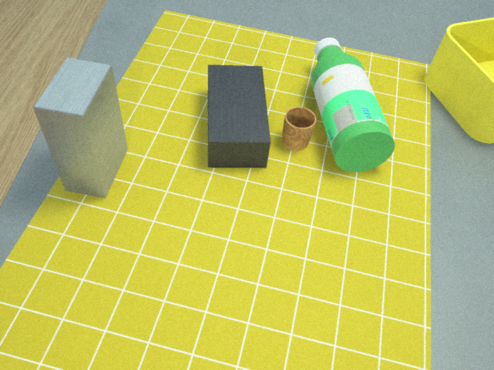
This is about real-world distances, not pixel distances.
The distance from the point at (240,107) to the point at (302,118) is 70 mm.
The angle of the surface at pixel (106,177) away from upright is 0 deg.
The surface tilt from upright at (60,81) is 90 deg.
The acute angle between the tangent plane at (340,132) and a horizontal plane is 58 deg.
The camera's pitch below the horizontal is 52 deg.
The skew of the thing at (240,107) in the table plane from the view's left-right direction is 87 deg.
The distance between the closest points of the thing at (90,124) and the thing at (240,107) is 81 mm.
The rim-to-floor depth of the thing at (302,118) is 29 mm.
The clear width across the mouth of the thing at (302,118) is 29 mm.
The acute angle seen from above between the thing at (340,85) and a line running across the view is 83 deg.
